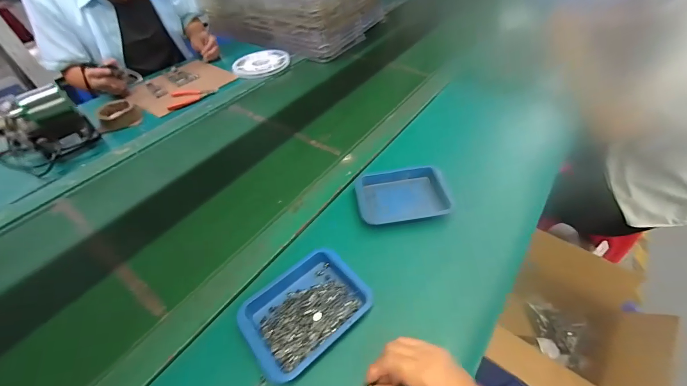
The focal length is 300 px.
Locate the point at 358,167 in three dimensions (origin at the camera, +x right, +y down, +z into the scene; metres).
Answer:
(0.030, -0.049, 0.579)

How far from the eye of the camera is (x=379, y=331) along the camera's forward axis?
1.620 feet

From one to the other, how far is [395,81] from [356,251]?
0.551 m

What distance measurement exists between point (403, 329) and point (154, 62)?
3.812 ft

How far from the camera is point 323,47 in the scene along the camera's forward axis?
92.5 cm

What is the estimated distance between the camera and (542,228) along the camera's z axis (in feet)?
3.436

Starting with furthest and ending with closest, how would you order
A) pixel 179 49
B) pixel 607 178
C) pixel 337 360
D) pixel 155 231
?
1. pixel 179 49
2. pixel 607 178
3. pixel 155 231
4. pixel 337 360

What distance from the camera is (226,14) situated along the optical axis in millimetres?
1063

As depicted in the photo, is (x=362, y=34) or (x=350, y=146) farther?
(x=362, y=34)

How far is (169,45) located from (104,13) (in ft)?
0.624

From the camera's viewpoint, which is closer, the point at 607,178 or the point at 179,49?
the point at 607,178

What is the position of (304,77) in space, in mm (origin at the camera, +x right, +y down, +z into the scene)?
(-139, -411, 1049)

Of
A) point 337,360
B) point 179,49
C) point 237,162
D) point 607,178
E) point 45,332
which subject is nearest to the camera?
point 337,360

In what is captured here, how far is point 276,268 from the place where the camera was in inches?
18.06

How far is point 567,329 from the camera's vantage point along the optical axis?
96.5 cm

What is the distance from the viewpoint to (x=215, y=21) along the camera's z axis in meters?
1.115

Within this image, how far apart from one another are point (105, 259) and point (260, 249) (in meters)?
0.265

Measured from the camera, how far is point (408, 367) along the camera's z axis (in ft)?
0.982

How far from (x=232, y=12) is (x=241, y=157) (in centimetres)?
65.6

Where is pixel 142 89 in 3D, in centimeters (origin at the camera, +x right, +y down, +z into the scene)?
(-59.9, -30.8, 88.4)

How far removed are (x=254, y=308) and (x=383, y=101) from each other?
625 mm

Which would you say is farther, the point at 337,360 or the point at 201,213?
the point at 201,213

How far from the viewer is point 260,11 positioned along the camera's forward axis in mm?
956
